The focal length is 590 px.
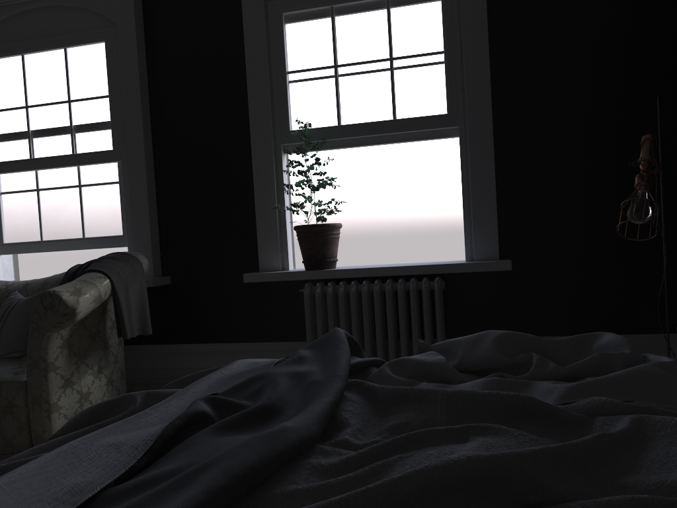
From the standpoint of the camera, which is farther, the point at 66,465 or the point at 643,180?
the point at 643,180

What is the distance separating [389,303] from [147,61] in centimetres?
289

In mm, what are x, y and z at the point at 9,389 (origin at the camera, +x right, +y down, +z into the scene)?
(-1915, 723, 3412)

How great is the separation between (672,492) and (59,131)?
5292mm

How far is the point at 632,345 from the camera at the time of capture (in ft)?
5.19

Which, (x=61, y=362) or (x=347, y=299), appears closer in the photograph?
(x=61, y=362)

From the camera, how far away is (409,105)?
4.37m

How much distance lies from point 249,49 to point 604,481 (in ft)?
14.0

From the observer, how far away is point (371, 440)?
1276 millimetres

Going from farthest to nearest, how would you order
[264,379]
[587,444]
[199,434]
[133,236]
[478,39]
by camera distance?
[133,236]
[478,39]
[264,379]
[199,434]
[587,444]

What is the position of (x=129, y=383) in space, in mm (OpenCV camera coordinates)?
(-1803, 1021, 5066)

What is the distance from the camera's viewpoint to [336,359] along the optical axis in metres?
1.70

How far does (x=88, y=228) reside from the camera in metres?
5.10

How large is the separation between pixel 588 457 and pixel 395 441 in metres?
0.36

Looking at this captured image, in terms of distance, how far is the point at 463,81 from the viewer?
14.0 ft

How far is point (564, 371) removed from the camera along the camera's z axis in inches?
59.9

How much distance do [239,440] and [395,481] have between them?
1.32 feet

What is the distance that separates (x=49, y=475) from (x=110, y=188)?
4.39 m

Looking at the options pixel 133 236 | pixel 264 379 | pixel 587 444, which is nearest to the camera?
pixel 587 444

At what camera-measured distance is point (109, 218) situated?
16.6ft

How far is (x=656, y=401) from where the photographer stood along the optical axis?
4.24 ft

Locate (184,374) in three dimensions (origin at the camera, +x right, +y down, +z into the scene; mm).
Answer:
(-1299, 915, 4954)

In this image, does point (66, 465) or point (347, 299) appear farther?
point (347, 299)
